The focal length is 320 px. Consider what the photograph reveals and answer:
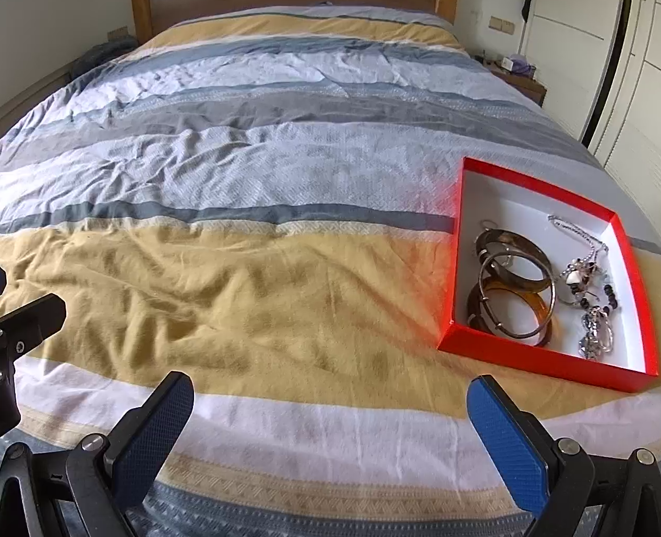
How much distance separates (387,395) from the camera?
0.598ft

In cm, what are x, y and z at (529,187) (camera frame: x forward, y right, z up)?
(29.5, 21.6, 9.0)

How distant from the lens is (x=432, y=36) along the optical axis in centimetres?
108.7

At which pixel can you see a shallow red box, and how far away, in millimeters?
[550,362], 177 millimeters

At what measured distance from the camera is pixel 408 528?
121 millimetres

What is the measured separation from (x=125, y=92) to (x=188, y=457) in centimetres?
89.5

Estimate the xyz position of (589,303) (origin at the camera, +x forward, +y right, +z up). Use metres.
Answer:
(0.228, 0.242, -0.030)

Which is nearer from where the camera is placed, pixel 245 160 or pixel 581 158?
pixel 245 160

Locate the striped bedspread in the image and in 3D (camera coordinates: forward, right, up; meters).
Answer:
(240,251), at (0.258, -0.074, 0.014)

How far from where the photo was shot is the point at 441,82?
649mm

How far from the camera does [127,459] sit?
2.26 inches

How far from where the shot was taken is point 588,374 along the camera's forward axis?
0.171m

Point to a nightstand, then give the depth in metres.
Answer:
[521,79], 1.270 metres

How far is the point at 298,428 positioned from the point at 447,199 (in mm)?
259

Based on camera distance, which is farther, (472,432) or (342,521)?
(472,432)

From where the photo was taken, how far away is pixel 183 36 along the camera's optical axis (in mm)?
1082

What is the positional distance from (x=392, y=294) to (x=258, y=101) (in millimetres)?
432

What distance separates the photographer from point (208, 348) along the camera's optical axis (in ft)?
0.660

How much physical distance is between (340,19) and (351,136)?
47.18 inches

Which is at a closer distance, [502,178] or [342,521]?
[342,521]
